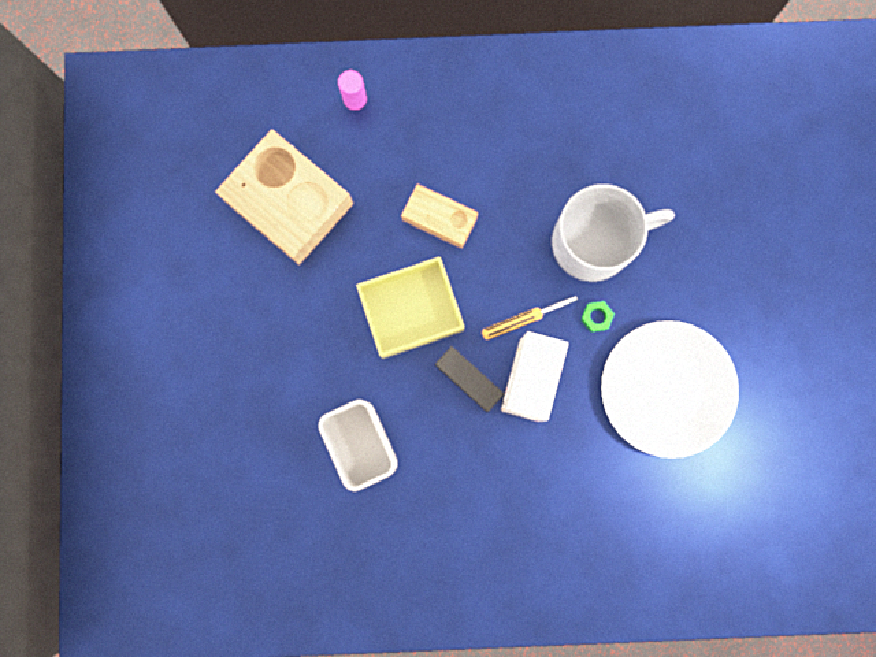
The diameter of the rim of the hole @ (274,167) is 50mm.
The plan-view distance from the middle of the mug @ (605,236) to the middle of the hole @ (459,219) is 163mm.
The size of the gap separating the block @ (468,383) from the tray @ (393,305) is 15mm.
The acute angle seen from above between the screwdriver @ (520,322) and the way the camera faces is 71 deg.
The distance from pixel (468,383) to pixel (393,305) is 133mm.
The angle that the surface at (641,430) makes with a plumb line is 60 deg.
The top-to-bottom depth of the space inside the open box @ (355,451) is 40mm.
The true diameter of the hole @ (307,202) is 49mm.
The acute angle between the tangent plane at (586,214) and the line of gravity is 89 deg.
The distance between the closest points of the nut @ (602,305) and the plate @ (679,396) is 22mm.
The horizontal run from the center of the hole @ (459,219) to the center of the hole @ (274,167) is 226mm.
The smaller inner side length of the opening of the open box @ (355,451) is 55mm.
